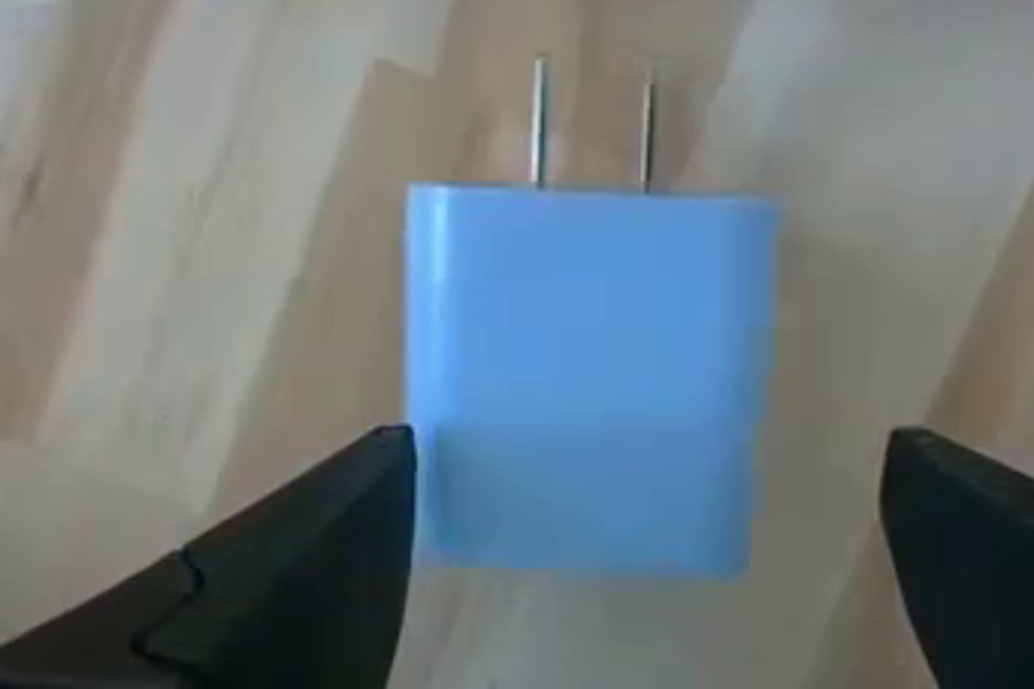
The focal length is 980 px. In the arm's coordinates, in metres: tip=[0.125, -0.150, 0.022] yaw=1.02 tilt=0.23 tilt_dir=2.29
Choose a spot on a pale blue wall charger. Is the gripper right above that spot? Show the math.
Pale blue wall charger: at (588, 291)
Where the gripper would land: (655, 470)
Gap right in the picture: about -0.008 m
Gap up in the picture: about 0.020 m
Picture right, in the arm's axes = (cos(yaw), sin(yaw)) = (cos(1.02), sin(1.02)) = (0.523, 0.852)
Picture up, in the arm's axes = (-sin(yaw), cos(yaw)) = (-0.852, 0.523)
Move = gap right * picture right + gap up * picture up = -0.008 * (0.523, 0.852) + 0.020 * (-0.852, 0.523) = (-0.021, 0.004) m
Target = tip + move = (0.125, -0.150) + (-0.021, 0.004) = (0.104, -0.146) m
Length of the move = sqrt((-0.021)^2 + 0.004^2) = 0.021 m
Lined up (within 0.02 m)? 0.021 >= 0.02, so no
